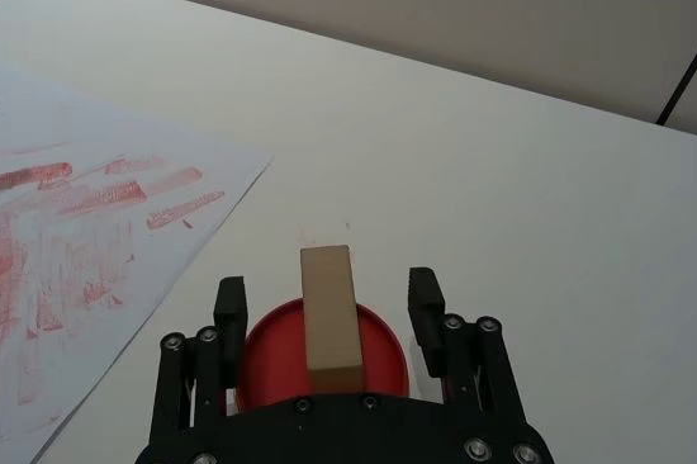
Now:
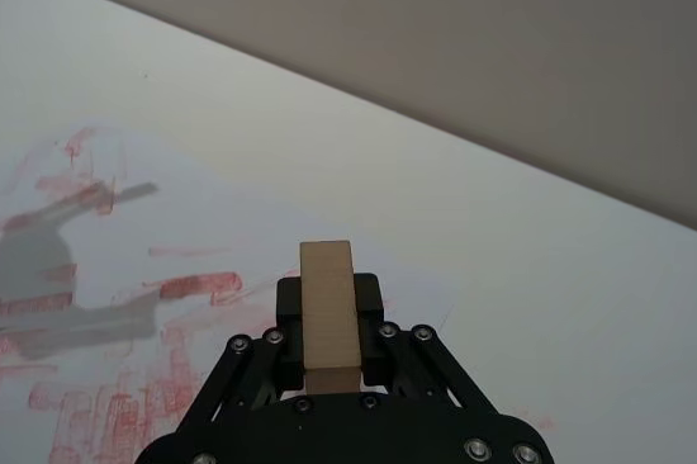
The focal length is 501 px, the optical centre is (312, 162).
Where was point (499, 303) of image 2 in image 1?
[316, 160]
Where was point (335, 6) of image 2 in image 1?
out of view
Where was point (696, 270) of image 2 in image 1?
[496, 114]
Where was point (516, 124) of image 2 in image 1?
[347, 8]
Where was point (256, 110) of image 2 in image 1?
[105, 26]
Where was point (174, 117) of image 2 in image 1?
[20, 40]
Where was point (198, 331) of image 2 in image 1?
[23, 212]
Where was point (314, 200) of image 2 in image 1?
[153, 96]
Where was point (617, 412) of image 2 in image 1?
[406, 230]
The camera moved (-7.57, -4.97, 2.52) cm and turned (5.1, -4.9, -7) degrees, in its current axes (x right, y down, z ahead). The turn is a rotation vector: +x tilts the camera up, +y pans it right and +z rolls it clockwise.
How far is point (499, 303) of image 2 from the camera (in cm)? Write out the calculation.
Match in image 1: (316, 160)
Lens distortion: small
With the camera's turn undone = (316, 160) rotated by (-5.1, 4.9, 7) degrees = (356, 208)
Shift in x = 356 - 499 = -143 px
Pixels from centre = 356 - 312 = 44 px
Depth = (focal length * move right - pixels from centre * move ahead) / shift = (501 * (-7.57) - 44 * 2.52) / (-143) = (-3792.57 - 110.88) / (-143) = -3903.45 / (-143) = 27.3 cm
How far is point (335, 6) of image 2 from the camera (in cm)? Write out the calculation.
Match in image 1: out of view, so can't triangulate
Depth ~ 39.7 cm
